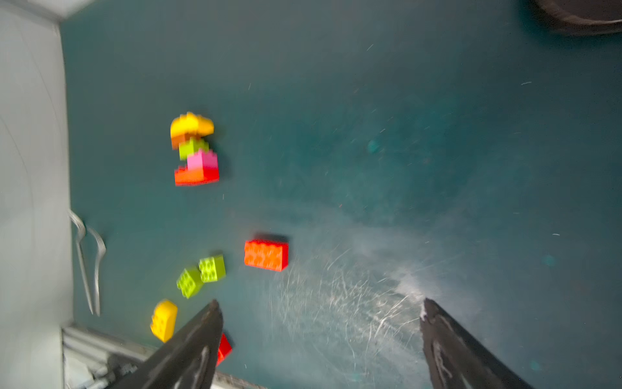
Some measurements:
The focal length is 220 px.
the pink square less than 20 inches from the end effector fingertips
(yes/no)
yes
